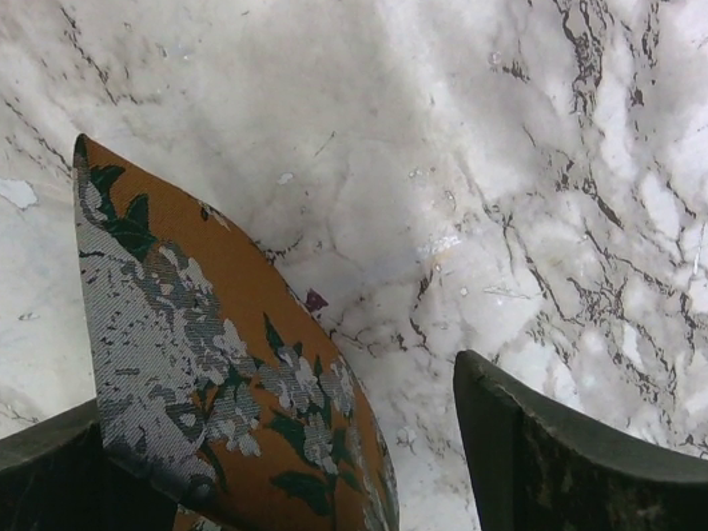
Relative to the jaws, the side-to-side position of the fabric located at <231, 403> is 1.6 centimetres to the left.
